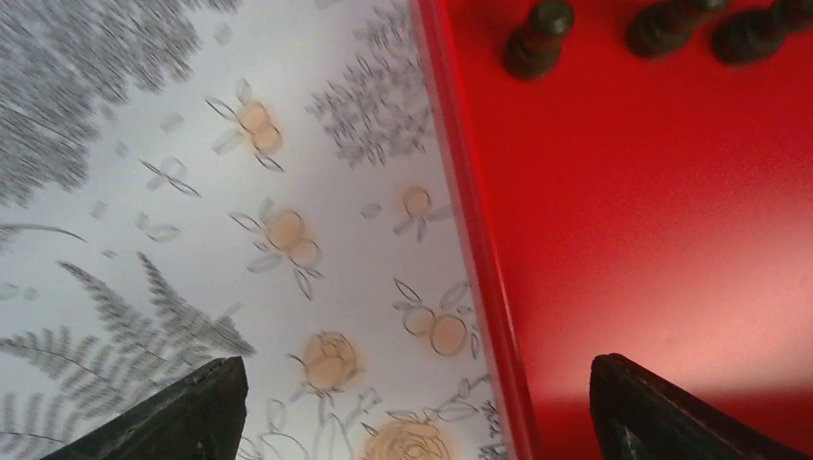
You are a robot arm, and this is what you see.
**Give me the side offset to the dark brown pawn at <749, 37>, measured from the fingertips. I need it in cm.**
9 centimetres right

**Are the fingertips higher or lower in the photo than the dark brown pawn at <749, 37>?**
Lower

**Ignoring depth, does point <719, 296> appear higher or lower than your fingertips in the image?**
Higher

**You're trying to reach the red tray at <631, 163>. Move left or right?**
Right

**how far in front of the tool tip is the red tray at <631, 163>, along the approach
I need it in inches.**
2 inches

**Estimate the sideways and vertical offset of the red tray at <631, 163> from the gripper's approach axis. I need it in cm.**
6 centimetres right and 4 centimetres up

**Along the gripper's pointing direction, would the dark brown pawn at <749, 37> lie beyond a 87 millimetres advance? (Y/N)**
N

